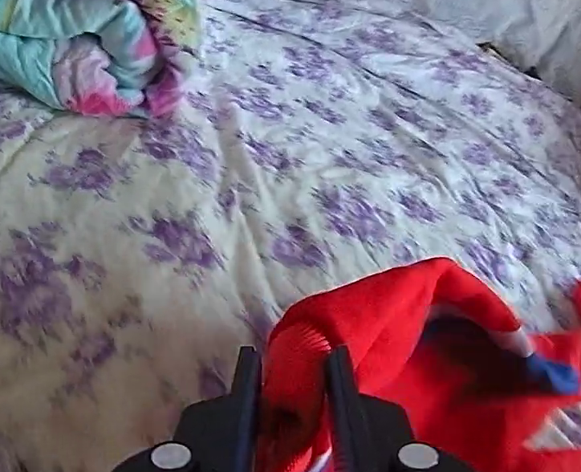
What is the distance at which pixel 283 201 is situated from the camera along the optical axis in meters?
0.36

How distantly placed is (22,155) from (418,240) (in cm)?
31.6

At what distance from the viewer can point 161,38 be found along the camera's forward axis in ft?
0.97

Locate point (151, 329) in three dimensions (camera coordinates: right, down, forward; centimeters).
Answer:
(-6.1, 4.1, 20.8)

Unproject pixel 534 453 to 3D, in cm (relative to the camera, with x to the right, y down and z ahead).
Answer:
(16.3, 14.5, 27.9)

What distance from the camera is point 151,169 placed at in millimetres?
288

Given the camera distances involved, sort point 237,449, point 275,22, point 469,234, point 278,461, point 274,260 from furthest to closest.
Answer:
point 275,22
point 469,234
point 274,260
point 278,461
point 237,449

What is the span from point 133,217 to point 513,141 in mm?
655

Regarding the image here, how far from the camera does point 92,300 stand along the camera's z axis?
20.8cm

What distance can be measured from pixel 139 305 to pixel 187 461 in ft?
0.49

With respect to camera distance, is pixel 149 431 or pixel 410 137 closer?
pixel 149 431

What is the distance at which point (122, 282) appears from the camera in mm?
220

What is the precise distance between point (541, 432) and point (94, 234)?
32.0cm

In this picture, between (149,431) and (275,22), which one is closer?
(149,431)

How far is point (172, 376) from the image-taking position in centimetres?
19.7

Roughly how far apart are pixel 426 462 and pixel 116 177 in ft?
0.80

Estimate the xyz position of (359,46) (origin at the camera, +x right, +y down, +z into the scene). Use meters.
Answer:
(0.092, -0.251, 0.620)

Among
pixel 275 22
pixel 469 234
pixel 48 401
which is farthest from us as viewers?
pixel 275 22

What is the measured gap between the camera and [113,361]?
0.19 m

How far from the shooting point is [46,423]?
0.16m

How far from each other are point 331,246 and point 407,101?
0.36 meters

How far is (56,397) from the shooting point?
169mm

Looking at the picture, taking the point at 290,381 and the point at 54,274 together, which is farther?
the point at 54,274
